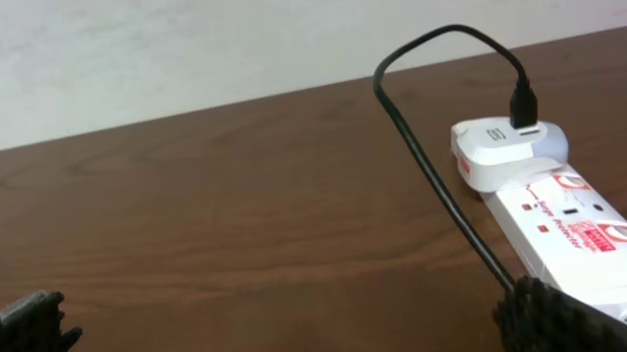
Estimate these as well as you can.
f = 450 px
[INFO] the white adapter seen at (587,255) depth value: 25.6cm
[INFO] TCP lateral offset to the white adapter seen at (587,255): Right: 18.3cm
